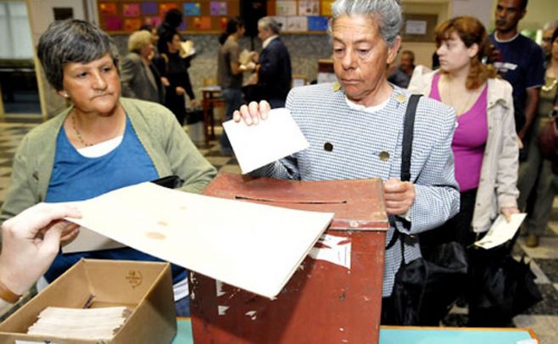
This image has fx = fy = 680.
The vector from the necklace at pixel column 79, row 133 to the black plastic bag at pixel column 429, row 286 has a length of 4 feet.
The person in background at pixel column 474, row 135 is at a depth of 9 feet.
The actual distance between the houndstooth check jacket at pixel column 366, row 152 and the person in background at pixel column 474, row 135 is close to 4 feet.
